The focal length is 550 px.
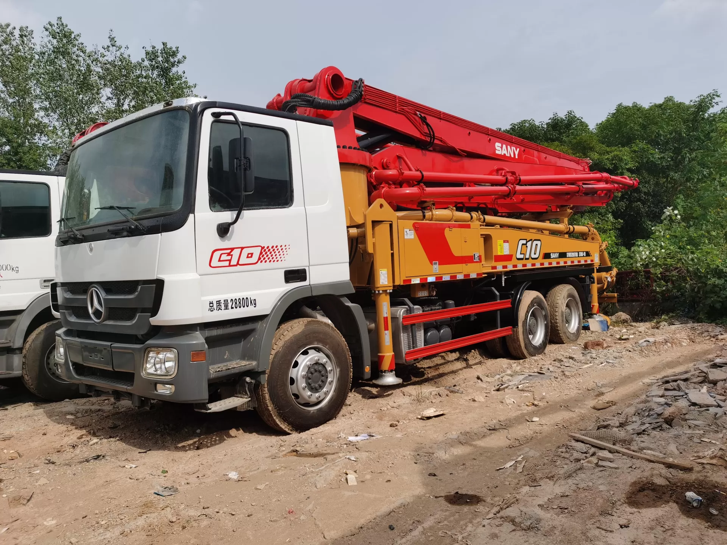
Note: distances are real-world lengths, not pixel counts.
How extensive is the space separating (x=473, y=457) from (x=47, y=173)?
5683mm

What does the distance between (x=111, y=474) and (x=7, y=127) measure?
17.4m

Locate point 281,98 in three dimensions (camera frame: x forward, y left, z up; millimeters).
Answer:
(6027, 899, 1905)

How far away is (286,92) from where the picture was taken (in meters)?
6.06

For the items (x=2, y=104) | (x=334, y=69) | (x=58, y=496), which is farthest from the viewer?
(x=2, y=104)

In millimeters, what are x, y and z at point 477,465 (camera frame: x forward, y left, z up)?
(4051, -839, -1422)

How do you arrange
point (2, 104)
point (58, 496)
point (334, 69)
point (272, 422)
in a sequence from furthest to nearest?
point (2, 104) → point (334, 69) → point (272, 422) → point (58, 496)

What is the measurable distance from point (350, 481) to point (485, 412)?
2.09 metres

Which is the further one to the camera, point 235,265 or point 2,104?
point 2,104

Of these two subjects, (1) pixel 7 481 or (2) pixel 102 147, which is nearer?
(1) pixel 7 481

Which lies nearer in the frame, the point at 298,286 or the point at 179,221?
the point at 179,221

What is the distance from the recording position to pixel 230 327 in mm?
4383

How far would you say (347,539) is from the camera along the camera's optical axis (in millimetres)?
3045

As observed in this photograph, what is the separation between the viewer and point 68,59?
18.9 m

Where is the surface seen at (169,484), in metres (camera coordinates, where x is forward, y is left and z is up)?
(3.90, 1.38, -1.51)

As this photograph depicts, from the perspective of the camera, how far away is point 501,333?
7578mm

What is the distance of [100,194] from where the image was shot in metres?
4.69

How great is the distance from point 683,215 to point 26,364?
17.7m

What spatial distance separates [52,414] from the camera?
579cm

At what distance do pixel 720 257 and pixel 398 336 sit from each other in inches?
328

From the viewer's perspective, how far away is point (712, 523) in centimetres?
288

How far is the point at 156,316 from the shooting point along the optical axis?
4.04m

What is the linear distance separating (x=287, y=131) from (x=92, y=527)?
3.34m
